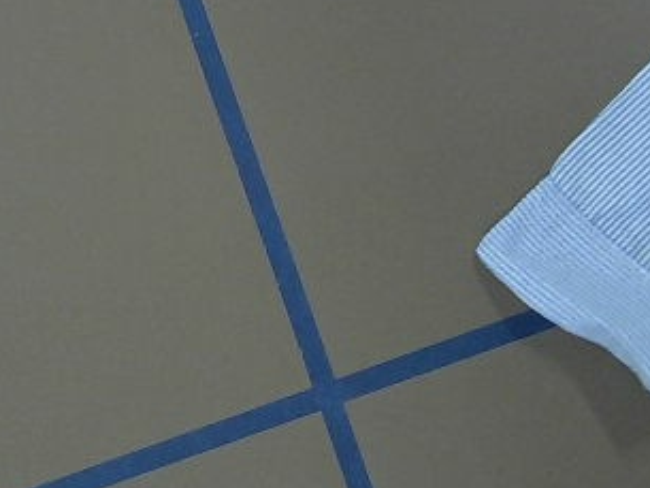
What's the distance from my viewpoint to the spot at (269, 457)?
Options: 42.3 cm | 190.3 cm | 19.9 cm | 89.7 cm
42.3 cm
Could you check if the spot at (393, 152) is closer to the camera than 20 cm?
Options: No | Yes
No
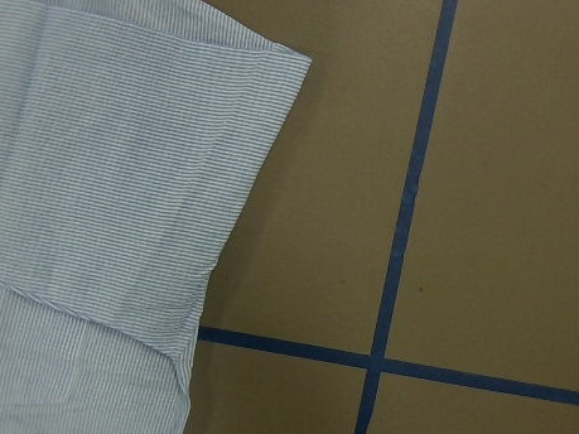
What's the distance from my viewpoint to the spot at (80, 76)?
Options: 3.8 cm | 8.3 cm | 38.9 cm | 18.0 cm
38.9 cm
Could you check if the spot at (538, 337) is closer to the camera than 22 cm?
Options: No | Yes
No
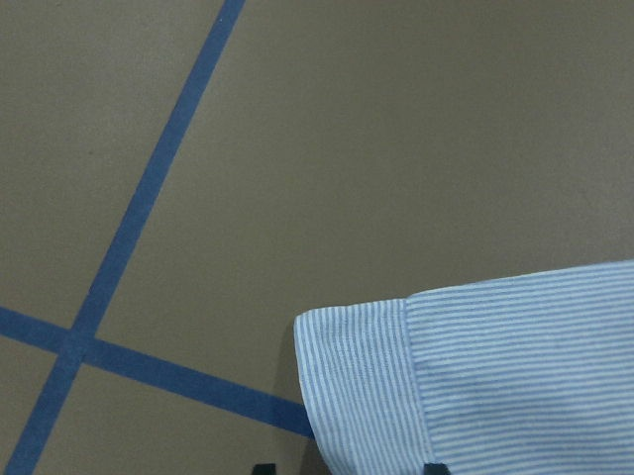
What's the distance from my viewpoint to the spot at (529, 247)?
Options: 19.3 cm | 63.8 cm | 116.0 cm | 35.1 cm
19.3 cm
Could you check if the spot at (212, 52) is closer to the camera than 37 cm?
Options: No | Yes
Yes
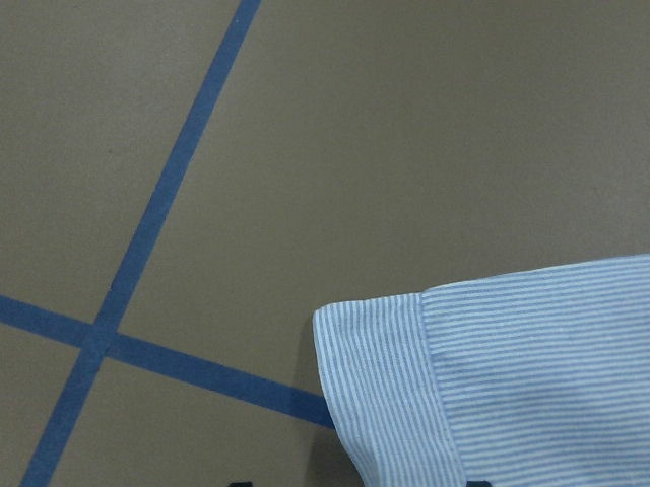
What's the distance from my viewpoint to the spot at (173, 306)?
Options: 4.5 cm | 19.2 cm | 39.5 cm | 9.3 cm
19.2 cm
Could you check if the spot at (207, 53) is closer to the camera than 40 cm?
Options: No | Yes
Yes
